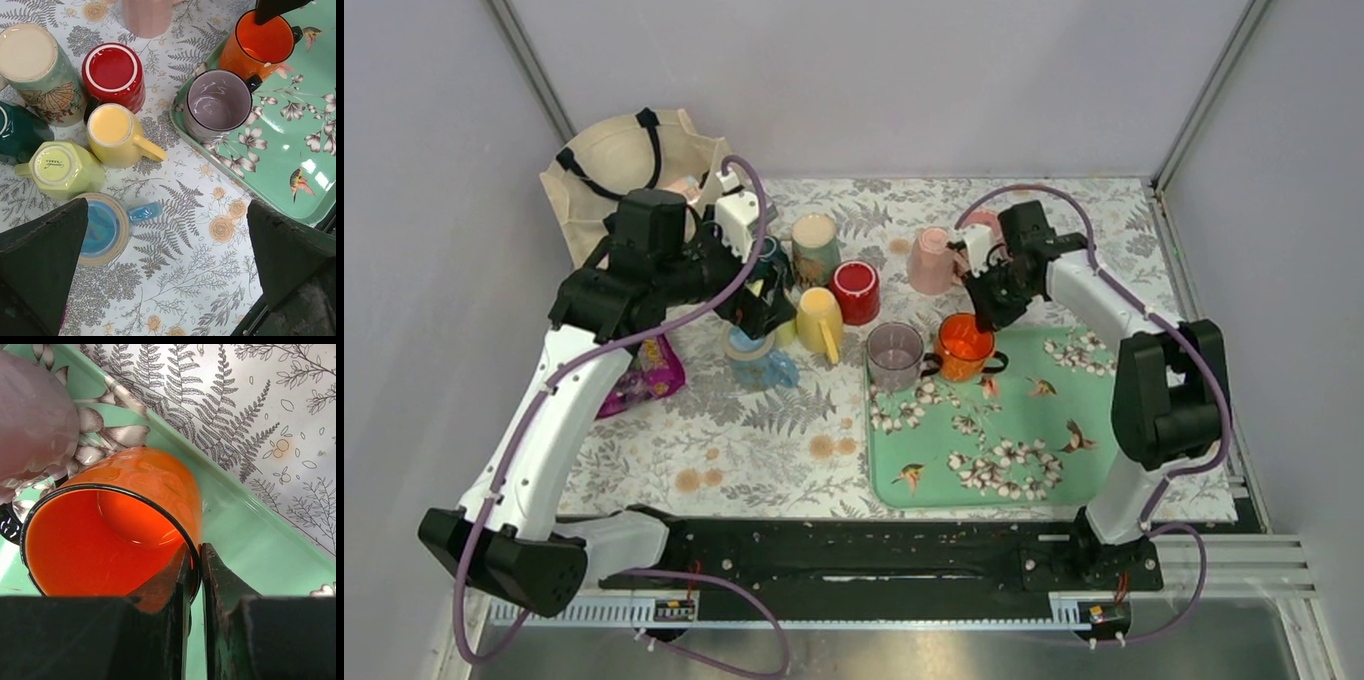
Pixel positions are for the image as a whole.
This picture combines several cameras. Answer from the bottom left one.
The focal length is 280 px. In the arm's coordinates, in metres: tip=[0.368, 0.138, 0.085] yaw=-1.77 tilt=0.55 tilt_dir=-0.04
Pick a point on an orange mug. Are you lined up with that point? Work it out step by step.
Orange mug: pixel (111, 548)
Where the gripper would land: (194, 550)
Gap right in the picture ~ -0.059 m
Gap up in the picture ~ -0.013 m
Picture right, in the arm's axes = (cos(yaw), sin(yaw)) = (cos(-1.77), sin(-1.77)) = (-0.198, -0.980)
Picture up, in the arm's axes = (-sin(yaw), cos(yaw)) = (0.980, -0.198)
Move = gap right * picture right + gap up * picture up = -0.059 * (-0.198, -0.980) + (-0.013) * (0.980, -0.198) = (-0.001, 0.060) m
Goal = tip + move = (0.368, 0.138) + (-0.001, 0.060) = (0.367, 0.198) m
Length of the move = sqrt((-0.001)**2 + 0.060**2) = 0.060 m
Lined up (within 0.02 m)? 0.060 >= 0.02, so no
